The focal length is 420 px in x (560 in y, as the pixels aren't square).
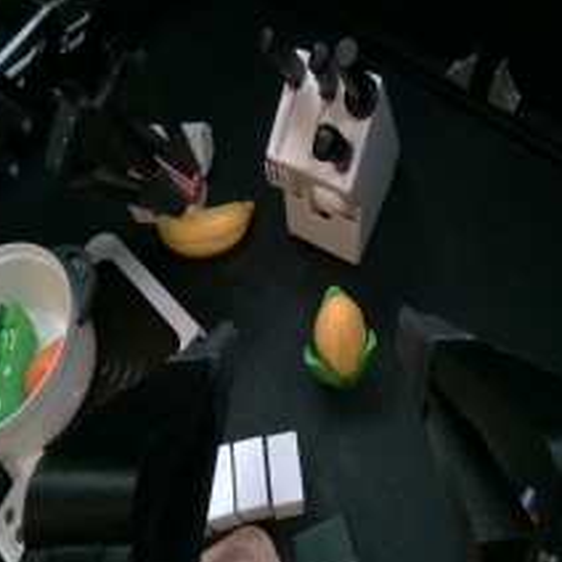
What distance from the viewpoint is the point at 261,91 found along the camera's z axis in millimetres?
540

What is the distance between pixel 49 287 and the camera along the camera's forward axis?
39.8cm

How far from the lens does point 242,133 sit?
51.4 centimetres

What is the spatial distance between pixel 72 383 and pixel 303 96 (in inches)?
10.45

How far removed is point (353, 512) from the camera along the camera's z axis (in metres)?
0.326

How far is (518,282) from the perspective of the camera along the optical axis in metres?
0.379

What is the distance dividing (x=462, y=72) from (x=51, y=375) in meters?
0.468

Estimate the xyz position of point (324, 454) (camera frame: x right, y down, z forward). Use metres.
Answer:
(0.037, 0.110, 0.348)

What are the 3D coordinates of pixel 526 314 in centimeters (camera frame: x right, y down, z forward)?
(22.1, 2.2, 36.5)

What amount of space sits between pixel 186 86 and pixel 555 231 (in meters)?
0.461

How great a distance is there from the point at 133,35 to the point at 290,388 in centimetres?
45.9

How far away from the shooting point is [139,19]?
603 millimetres

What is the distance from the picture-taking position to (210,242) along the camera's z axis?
16.47 inches

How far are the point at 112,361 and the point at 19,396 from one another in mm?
78

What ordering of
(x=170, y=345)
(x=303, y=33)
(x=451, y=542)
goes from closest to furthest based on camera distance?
(x=451, y=542) < (x=170, y=345) < (x=303, y=33)

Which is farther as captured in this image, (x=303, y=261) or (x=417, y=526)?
(x=303, y=261)

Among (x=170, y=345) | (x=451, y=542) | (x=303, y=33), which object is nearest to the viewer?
(x=451, y=542)

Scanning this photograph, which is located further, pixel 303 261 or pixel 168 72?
pixel 168 72

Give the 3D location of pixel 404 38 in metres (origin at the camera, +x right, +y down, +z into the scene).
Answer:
(0.149, -0.220, 0.498)

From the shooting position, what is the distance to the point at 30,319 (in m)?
0.410

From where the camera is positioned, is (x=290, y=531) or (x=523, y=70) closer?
(x=290, y=531)

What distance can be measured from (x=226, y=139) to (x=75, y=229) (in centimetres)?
19.4

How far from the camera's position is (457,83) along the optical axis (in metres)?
0.467
